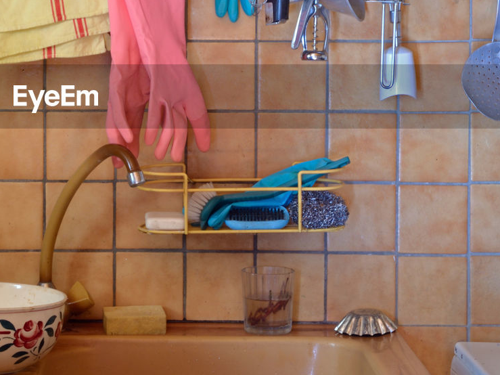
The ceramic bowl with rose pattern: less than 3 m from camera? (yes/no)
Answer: yes
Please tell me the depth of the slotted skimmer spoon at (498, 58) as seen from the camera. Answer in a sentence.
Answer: From where the picture was taken, the slotted skimmer spoon at (498, 58) is about 1.62 m away.
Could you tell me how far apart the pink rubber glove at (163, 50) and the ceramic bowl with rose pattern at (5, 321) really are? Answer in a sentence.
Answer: The 3D distance between the pink rubber glove at (163, 50) and the ceramic bowl with rose pattern at (5, 321) comes to 0.44 m.
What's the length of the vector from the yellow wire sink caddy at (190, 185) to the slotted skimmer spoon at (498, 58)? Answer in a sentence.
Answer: Taking depth into account, the yellow wire sink caddy at (190, 185) and the slotted skimmer spoon at (498, 58) are 0.47 m apart.
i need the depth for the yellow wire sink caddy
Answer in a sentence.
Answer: From the lens, the yellow wire sink caddy is about 1.64 m away.
